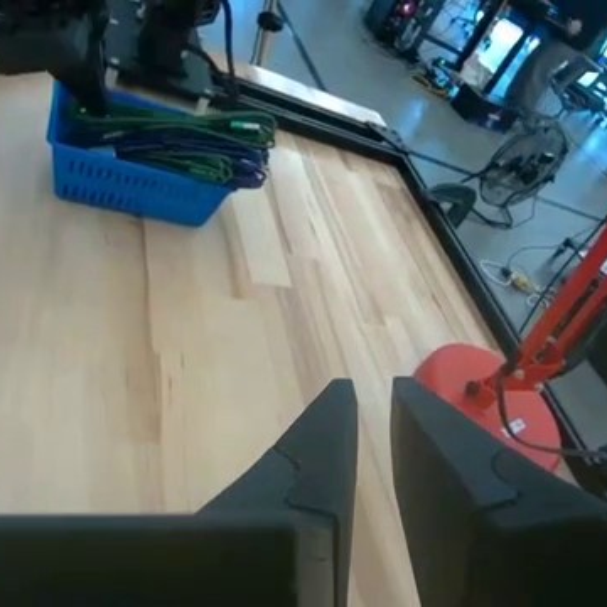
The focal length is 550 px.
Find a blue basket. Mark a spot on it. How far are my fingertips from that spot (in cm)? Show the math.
Where the fingertips would meet: pixel (378, 399), depth ≈ 10.9 cm
Blue basket: pixel (105, 182), depth ≈ 43.4 cm
Ahead = object depth - fingertip depth = 43.4 - 10.9 = 32.5 cm
Right of the fingertips ≈ -18.6 cm
Down from the fingertips ≈ -11.7 cm
Distance = √(ahead² + right² + down²) = √(32.5² + (-18.6)² + (-11.7)²) = 39.2 cm
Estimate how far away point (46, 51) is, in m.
0.336
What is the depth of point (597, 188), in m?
4.682
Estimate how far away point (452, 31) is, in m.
5.099
